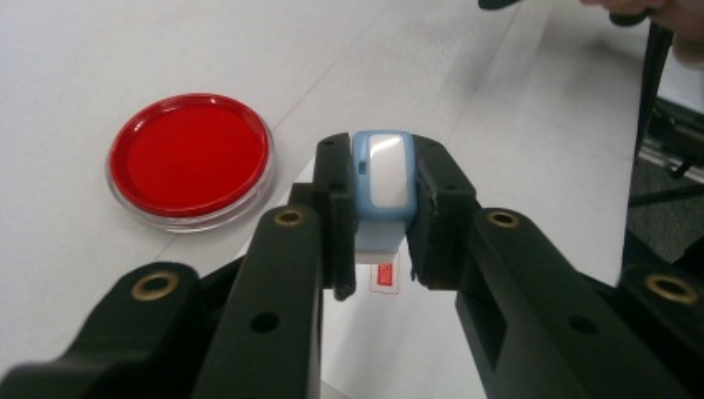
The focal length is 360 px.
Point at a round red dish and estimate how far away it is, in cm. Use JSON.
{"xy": [191, 157], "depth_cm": 18.0}
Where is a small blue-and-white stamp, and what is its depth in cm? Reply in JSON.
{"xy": [382, 178], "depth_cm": 9.8}
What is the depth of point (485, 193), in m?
0.203
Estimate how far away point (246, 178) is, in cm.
17.5
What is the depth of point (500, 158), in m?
0.217
